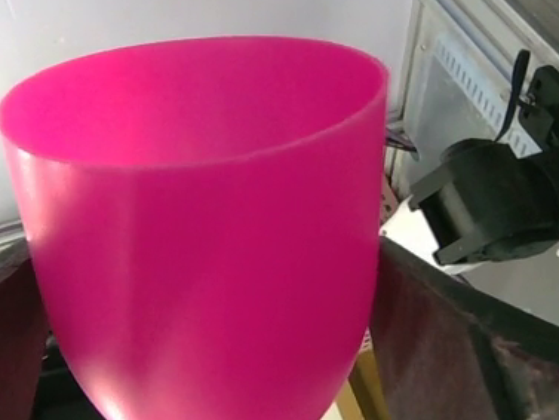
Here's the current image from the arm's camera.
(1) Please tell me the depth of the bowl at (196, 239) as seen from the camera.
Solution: 9 centimeters
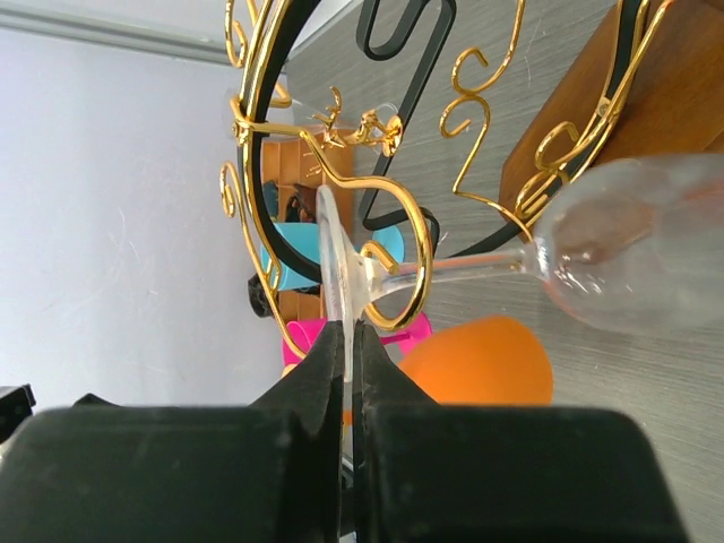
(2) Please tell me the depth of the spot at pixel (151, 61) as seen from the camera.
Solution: 77 centimeters
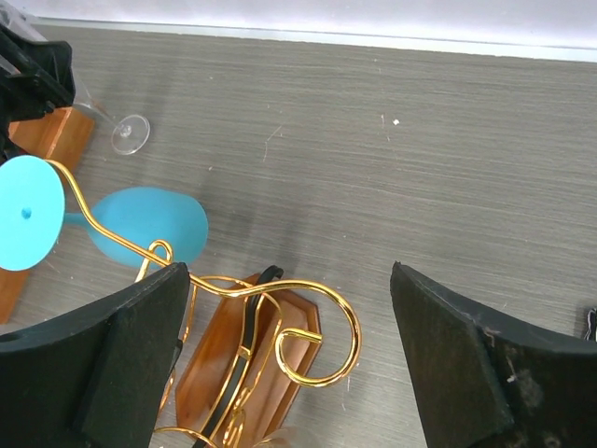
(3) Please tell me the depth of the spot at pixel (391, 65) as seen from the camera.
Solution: 49 centimeters
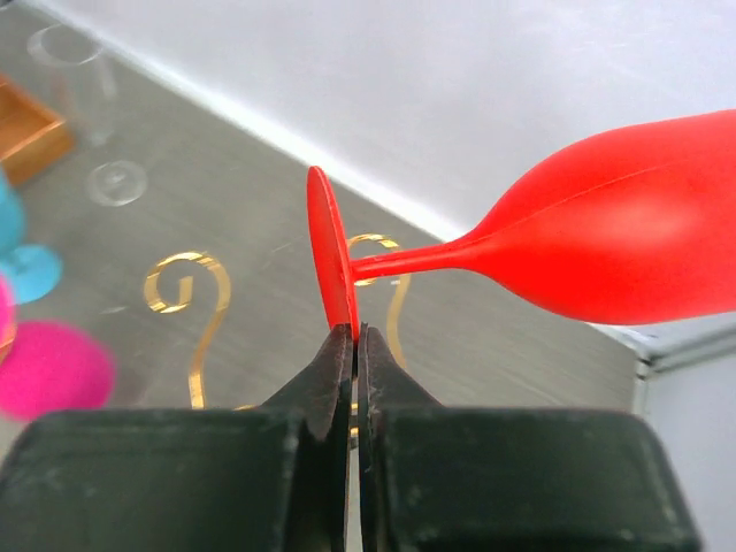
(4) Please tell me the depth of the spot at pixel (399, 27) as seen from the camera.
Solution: 49 centimeters
